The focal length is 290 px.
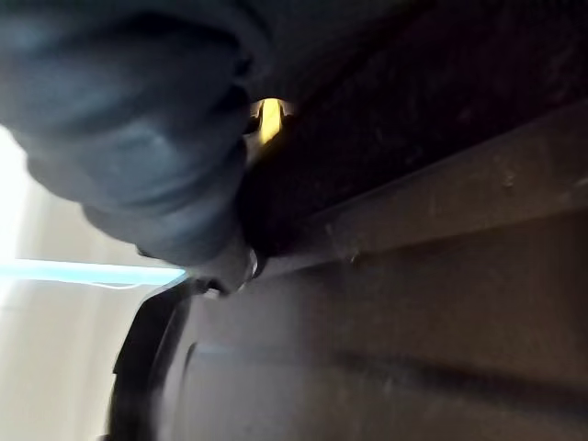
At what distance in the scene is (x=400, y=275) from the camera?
0.084 metres

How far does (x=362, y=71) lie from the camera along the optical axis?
87mm

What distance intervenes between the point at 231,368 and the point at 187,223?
9.5 centimetres

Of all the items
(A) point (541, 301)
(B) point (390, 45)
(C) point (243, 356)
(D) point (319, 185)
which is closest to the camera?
(A) point (541, 301)

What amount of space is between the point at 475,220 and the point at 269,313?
0.091 m

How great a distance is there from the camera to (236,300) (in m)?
0.157

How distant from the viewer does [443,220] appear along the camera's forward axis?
0.245 ft

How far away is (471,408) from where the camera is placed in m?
0.066

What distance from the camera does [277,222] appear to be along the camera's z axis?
0.127 meters

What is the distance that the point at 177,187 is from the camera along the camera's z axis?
3.07 inches

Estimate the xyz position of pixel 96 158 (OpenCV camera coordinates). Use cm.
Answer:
(-4.3, -1.8, 6.8)

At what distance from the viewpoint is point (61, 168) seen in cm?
7.0

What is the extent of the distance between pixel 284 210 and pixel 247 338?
69 mm

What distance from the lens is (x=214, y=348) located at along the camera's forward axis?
6.62 inches

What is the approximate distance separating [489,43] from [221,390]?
0.176m

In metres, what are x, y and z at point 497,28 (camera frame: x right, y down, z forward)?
(0.046, -0.044, 0.061)

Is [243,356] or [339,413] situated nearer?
[339,413]

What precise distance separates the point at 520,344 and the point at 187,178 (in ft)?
0.278

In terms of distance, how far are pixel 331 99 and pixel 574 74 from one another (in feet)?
0.198

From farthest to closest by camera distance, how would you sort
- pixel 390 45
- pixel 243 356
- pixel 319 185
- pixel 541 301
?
pixel 243 356
pixel 319 185
pixel 390 45
pixel 541 301

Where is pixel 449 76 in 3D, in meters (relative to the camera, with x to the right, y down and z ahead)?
(0.041, -0.038, 0.070)

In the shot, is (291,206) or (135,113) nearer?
(135,113)
